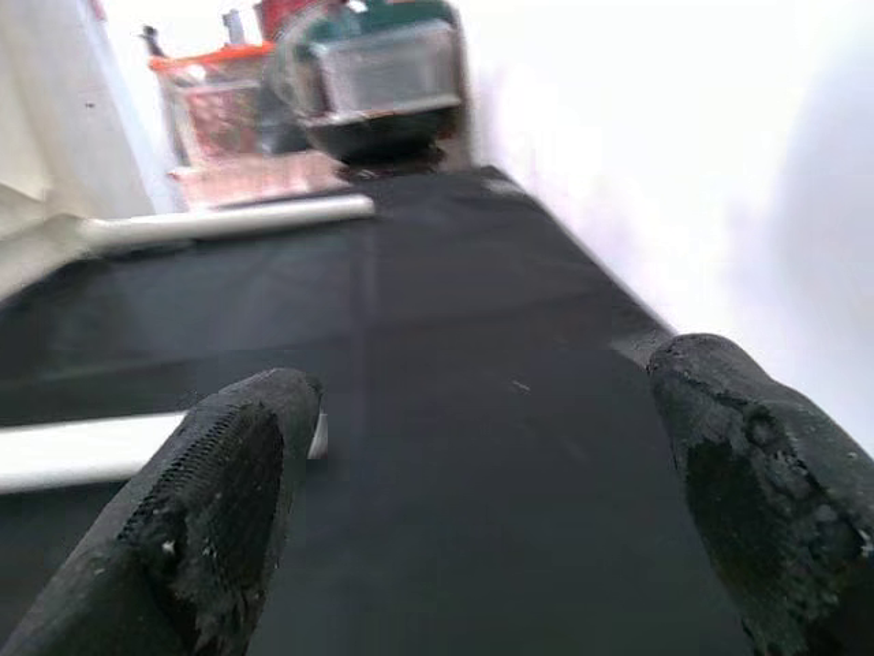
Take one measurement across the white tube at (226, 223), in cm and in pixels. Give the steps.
Actual size ~ 38.0 cm
Edge pixels: (83, 237), (374, 209)
Size in pixels = sqrt((374 - 83)**2 + (237 - 209)**2) = 292 px
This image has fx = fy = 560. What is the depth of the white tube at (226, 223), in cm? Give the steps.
Depth = focal length * actual size / size in pixels = 560 * 38.0 / 292 = 72.9 cm
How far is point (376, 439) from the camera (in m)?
0.309
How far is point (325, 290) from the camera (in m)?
0.526
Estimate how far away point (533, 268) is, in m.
0.504
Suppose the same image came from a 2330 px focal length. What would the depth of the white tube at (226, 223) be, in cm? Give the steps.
Depth = focal length * actual size / size in pixels = 2330 * 38.0 / 292 = 303.2 cm
